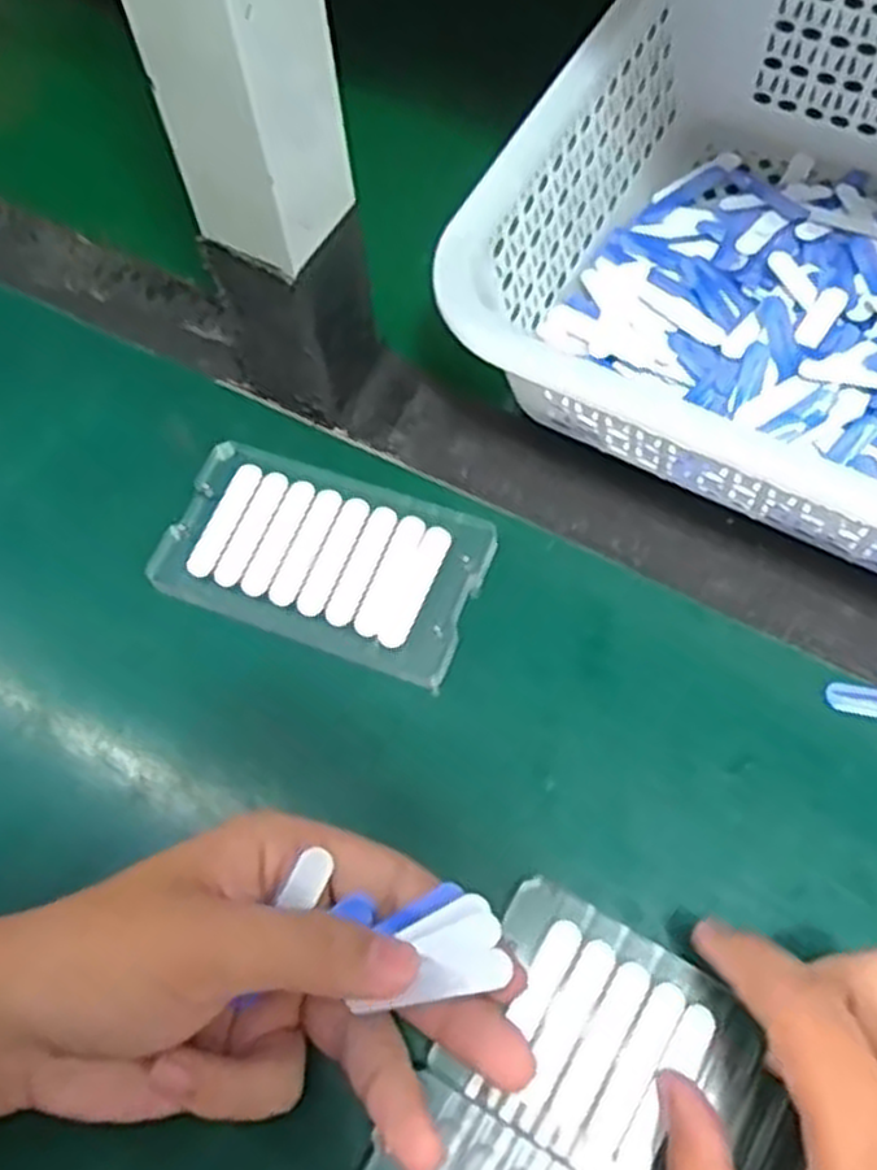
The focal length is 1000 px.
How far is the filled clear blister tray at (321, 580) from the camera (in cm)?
39.0
